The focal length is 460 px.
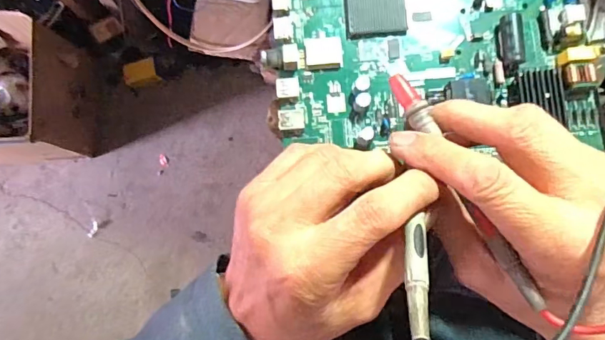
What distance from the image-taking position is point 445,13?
310 mm

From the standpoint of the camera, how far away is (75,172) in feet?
3.40

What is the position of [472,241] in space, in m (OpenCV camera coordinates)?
(0.085, 0.036, 0.238)

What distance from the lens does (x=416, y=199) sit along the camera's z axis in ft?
0.70

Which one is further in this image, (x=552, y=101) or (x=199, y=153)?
(x=199, y=153)

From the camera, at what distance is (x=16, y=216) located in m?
1.03

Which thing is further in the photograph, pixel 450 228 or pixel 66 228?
pixel 66 228

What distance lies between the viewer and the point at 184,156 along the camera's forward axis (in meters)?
1.06

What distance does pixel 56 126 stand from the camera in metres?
0.96

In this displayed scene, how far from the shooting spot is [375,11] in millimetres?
310

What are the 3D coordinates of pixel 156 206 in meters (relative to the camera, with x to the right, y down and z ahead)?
(-0.341, 0.083, 1.042)

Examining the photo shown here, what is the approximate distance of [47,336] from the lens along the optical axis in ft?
3.25

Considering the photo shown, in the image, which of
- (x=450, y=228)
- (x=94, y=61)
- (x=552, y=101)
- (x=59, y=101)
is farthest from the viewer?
(x=94, y=61)

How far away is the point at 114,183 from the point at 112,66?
28.2 centimetres

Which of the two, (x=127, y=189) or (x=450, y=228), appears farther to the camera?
(x=127, y=189)

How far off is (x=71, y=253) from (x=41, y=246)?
79 millimetres

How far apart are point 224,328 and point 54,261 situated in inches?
36.90

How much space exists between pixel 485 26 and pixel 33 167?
1.05m

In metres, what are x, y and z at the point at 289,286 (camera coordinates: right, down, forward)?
(-0.006, 0.052, 0.207)

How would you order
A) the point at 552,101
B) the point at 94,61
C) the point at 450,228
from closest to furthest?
the point at 450,228 → the point at 552,101 → the point at 94,61

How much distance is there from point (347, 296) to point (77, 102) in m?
0.95

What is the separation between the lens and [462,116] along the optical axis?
0.749 ft

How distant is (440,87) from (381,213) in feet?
0.44
